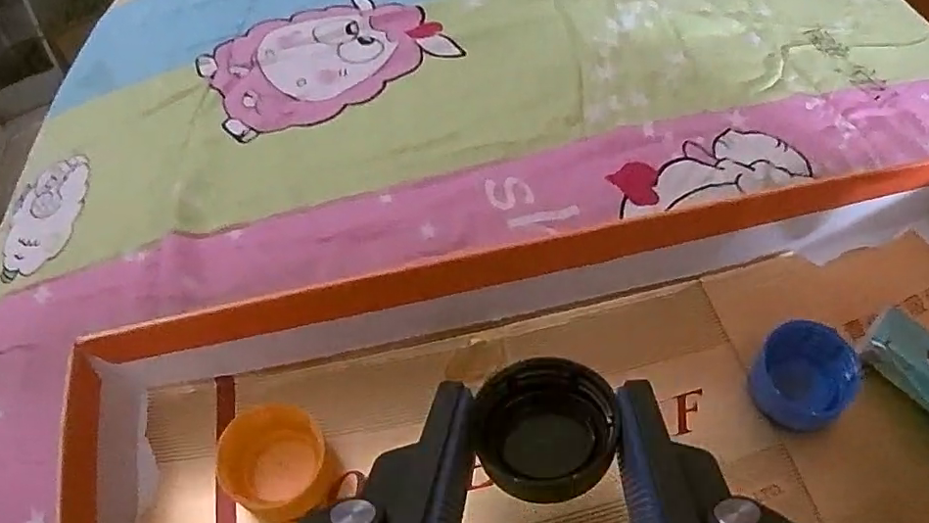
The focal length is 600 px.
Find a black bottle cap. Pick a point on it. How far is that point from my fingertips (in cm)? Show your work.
Where the fingertips would meet: pixel (546, 400), depth ~ 13.1 cm
Black bottle cap: pixel (544, 418), depth ~ 12.2 cm
Ahead = object depth - fingertip depth = 12.2 - 13.1 = -0.9 cm
Right of the fingertips ~ 0.0 cm
Down from the fingertips ~ 0.2 cm
Total distance = sqrt(ahead**2 + right**2 + down**2) = sqrt((-0.9)**2 + 0.0**2 + 0.2**2) = 0.9 cm
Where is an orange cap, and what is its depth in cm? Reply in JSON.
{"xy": [272, 458], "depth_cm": 13.5}
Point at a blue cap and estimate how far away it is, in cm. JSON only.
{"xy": [806, 374], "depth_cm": 15.3}
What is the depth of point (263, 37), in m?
0.274
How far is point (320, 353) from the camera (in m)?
0.159
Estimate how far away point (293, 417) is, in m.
0.140
